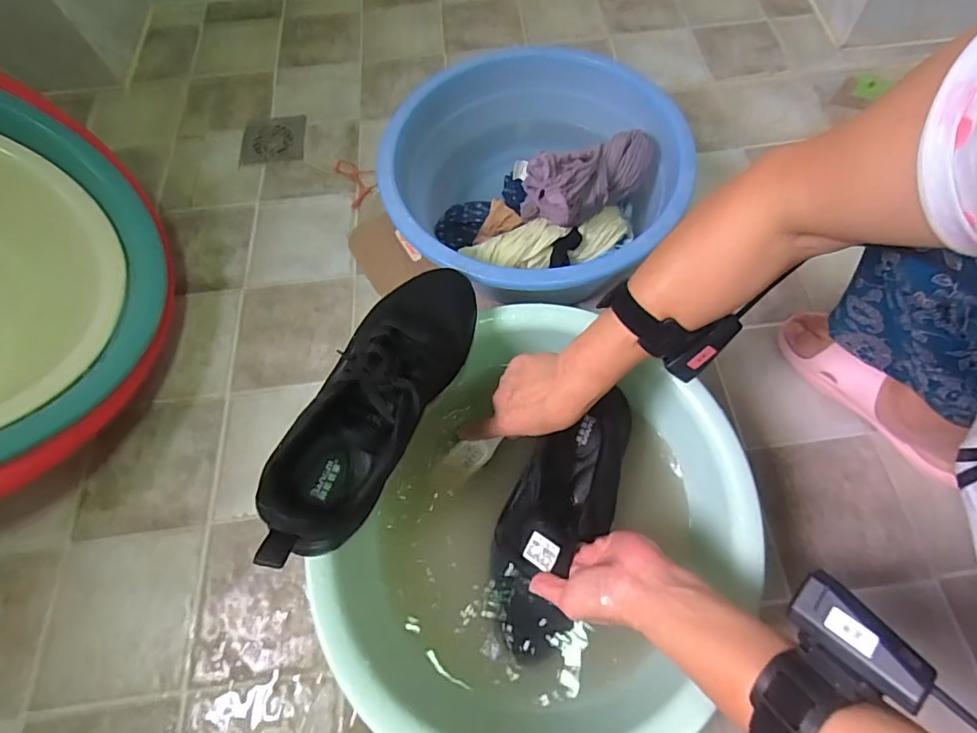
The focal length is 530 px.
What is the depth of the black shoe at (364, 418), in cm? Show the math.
Opposite edges: (455, 270), (269, 567)
Physical size parallel to the image plane ≈ 30.4 cm
Size in pixels = √((455 - 269)² + (567 - 270)²) = 350 px
Depth = focal length × physical size / size in pixels = 530 × 30.4 / 350 = 46.0 cm
